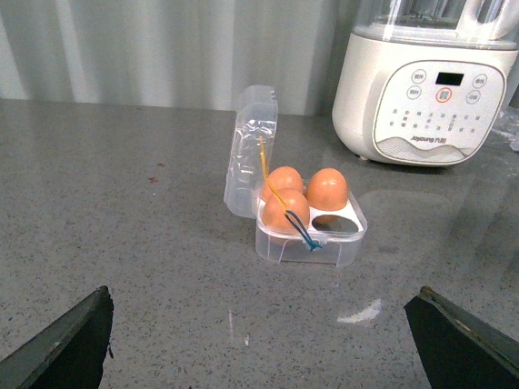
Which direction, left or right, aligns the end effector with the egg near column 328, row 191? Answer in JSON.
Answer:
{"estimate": "right"}
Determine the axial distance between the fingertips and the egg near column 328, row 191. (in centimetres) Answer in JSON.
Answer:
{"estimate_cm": 23.5}
